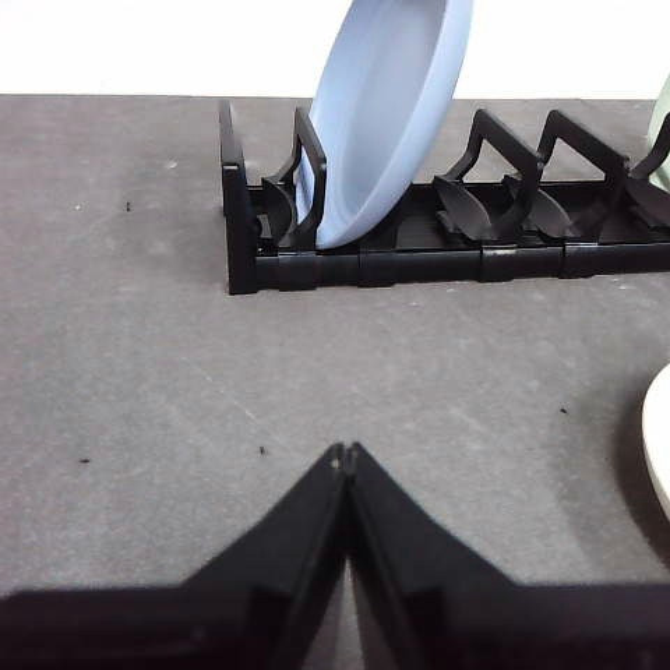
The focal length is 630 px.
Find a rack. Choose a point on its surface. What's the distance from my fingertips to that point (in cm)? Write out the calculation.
Where the fingertips would meet: pixel (344, 463), depth ≈ 13.3 cm
Rack: pixel (519, 226), depth ≈ 40.5 cm
Forward = object depth - fingertip depth = 40.5 - 13.3 = 27.2 cm
Right of the fingertips ≈ 11.1 cm
Down from the fingertips ≈ -9.6 cm
Total distance = √(forward² + right² + down²) = √(27.2² + 11.1² + (-9.6)²) = 30.9 cm
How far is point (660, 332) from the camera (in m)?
0.371
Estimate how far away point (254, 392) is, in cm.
30.5
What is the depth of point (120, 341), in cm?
33.0
